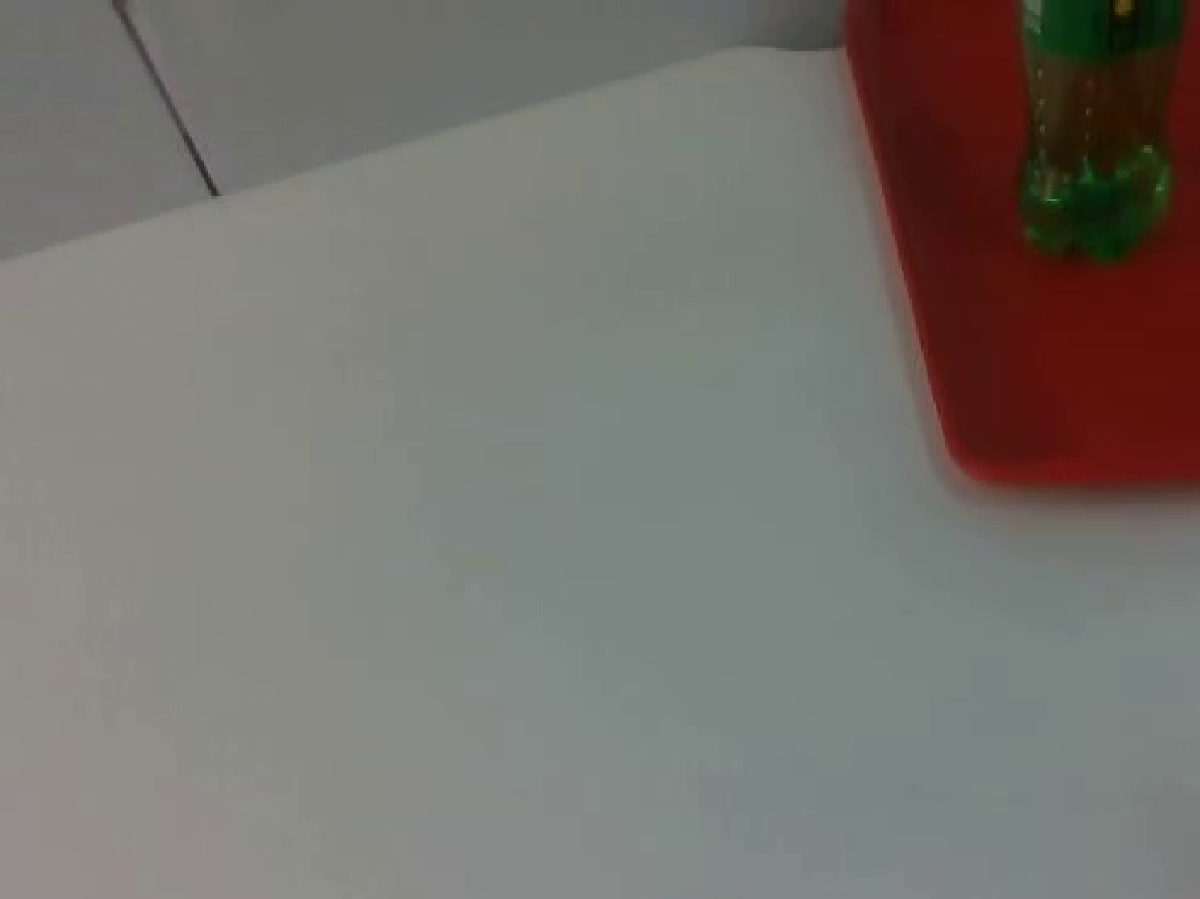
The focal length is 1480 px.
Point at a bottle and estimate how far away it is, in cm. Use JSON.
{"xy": [1096, 182], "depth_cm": 58.6}
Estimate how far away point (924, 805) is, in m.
0.47
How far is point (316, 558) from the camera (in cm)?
56.7
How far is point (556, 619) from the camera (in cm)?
53.3
